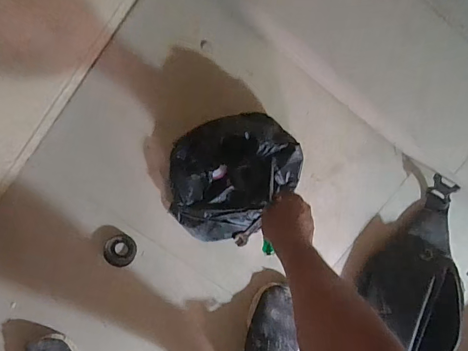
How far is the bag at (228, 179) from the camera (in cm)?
63.9
